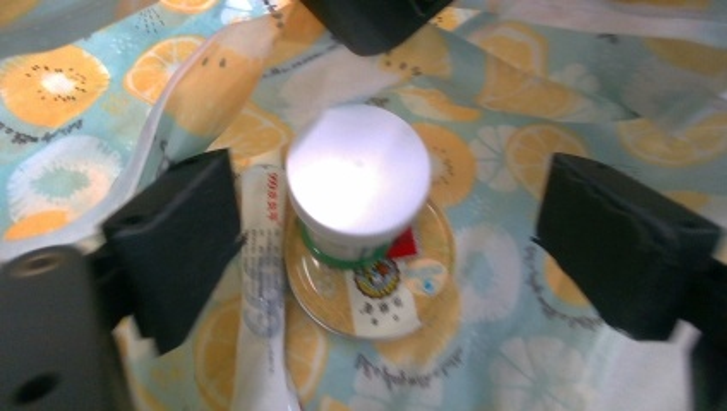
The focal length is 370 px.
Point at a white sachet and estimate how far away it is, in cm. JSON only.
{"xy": [261, 257], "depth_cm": 14.7}
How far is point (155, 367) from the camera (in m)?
0.144
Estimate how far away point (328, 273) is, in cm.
14.6
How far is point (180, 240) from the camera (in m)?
0.071
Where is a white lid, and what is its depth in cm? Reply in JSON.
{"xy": [359, 175], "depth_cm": 10.4}
